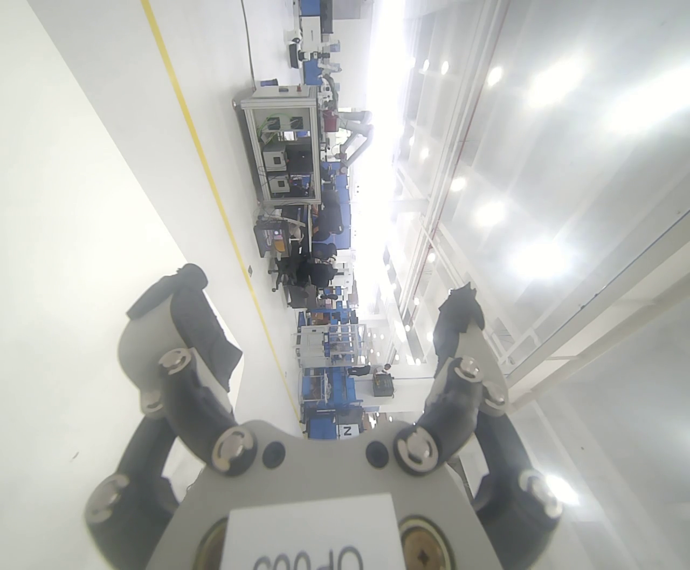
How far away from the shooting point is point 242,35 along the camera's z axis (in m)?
2.934

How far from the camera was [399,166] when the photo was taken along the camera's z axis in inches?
250.31

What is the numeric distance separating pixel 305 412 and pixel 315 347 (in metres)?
1.645

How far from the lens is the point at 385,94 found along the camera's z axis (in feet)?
18.939

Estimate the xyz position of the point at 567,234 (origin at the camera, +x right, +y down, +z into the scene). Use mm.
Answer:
(3129, -645, 3188)

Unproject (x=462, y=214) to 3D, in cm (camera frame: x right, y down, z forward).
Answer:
(277.6, -145.9, 511.7)

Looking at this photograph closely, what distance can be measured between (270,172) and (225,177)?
95.7 centimetres

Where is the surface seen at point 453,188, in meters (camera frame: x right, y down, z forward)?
(2.729, -2.116, 5.388)

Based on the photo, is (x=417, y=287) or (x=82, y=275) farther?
(x=417, y=287)

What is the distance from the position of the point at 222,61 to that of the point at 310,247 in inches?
98.67

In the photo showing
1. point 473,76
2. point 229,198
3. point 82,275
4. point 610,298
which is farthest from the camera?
point 473,76

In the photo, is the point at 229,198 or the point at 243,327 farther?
the point at 243,327

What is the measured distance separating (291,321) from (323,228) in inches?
107.97

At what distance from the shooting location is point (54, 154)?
0.297 m

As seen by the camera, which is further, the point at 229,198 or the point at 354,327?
the point at 354,327

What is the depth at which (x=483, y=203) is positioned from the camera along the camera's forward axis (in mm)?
4548

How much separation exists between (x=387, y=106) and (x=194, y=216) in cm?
602.0

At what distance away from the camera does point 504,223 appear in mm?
4160

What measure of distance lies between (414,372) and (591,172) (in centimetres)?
550.8

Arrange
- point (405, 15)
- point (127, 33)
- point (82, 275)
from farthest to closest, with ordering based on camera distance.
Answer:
point (405, 15) → point (127, 33) → point (82, 275)

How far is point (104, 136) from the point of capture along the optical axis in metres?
0.361

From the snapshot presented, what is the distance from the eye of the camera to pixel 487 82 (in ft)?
14.122

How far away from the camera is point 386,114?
19.466 ft
